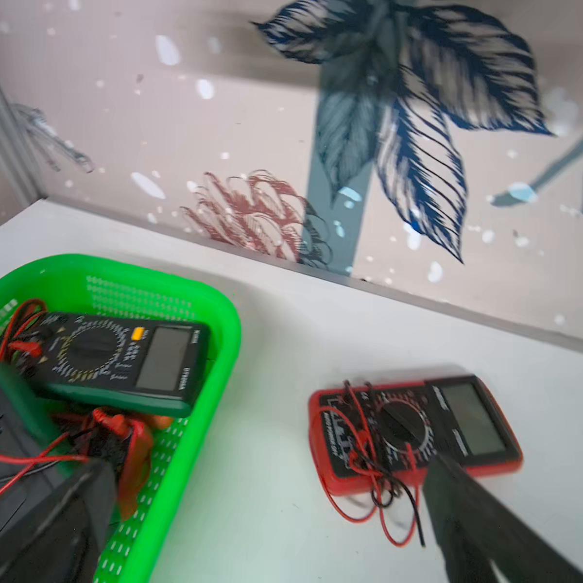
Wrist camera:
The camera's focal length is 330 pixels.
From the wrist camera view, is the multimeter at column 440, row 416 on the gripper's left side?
no
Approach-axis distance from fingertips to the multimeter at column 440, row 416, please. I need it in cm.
Close to 16.9cm.
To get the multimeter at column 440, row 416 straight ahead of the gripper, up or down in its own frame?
It's down.
